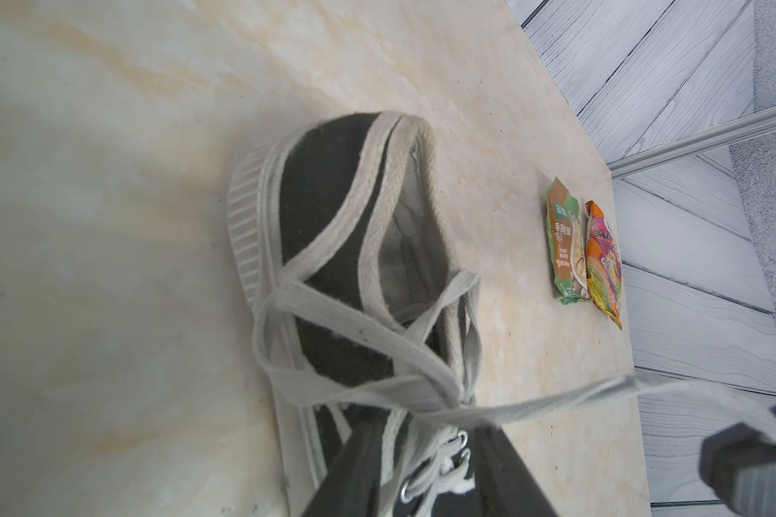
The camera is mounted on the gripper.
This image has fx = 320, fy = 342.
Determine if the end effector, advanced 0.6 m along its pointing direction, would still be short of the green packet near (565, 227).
No

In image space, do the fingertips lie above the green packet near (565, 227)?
No.

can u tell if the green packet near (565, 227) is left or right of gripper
Right for the green packet near (565, 227).

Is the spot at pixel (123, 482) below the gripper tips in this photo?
Yes.

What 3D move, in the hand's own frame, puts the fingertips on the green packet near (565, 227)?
Move the gripper 0.188 m to the right, 0.076 m down and 0.316 m forward.

